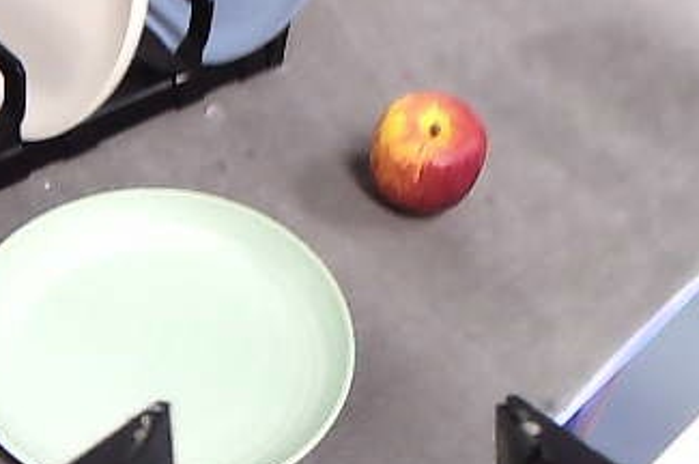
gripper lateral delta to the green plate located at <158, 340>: 0.095 metres to the left
